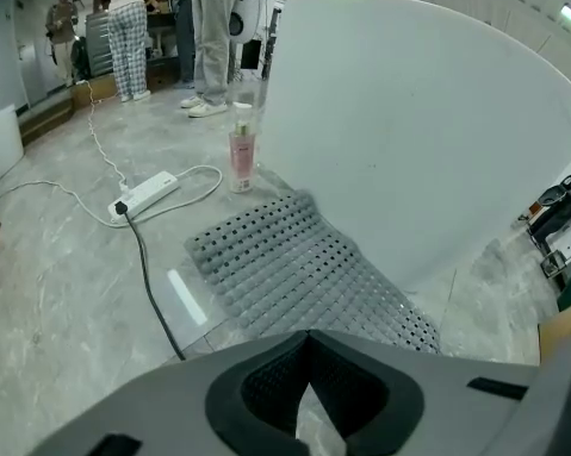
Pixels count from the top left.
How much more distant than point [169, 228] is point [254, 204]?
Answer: Approximately 0.097m.
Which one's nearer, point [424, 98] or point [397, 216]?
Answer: Point [424, 98].
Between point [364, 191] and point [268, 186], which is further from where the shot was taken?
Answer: Point [268, 186].
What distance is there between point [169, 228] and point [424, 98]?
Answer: Approximately 0.618m.
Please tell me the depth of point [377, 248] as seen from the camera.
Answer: Approximately 0.424m.
